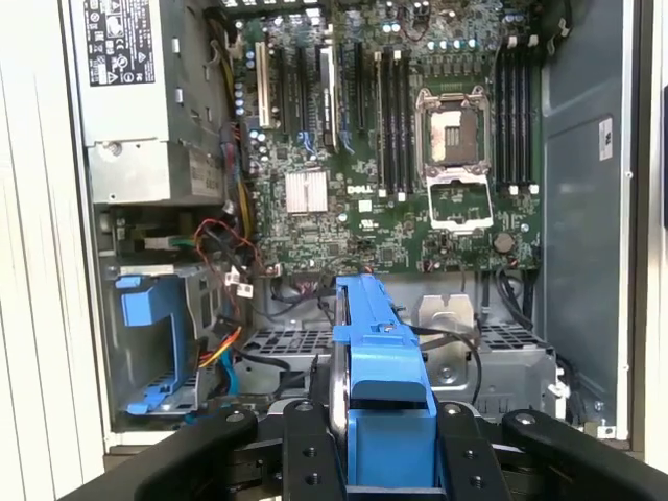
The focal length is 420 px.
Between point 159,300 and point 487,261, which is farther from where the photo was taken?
point 487,261

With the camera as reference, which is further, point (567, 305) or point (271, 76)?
point (271, 76)

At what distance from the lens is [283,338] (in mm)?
445

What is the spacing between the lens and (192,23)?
0.357m

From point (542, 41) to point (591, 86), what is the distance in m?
0.102

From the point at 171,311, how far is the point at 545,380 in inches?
12.71

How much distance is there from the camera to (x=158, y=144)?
309 mm

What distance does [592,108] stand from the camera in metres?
0.346

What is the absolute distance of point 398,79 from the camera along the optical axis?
43.1 centimetres

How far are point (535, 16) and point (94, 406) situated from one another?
1.795ft

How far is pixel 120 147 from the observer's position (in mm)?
312

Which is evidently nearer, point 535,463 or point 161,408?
point 535,463

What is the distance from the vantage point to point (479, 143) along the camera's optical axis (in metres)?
0.435

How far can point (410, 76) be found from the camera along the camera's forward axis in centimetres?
43.2

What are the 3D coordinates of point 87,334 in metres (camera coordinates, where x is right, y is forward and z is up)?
(-0.195, 0.324, -0.062)

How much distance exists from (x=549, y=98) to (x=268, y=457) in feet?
1.484

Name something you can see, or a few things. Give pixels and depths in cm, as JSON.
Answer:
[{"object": "blue bracket", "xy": [377, 360], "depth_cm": 10.7}, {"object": "motherboard", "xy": [396, 189], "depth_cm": 44.2}]

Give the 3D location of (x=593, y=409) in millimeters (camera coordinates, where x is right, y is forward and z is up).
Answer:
(216, 340, -127)
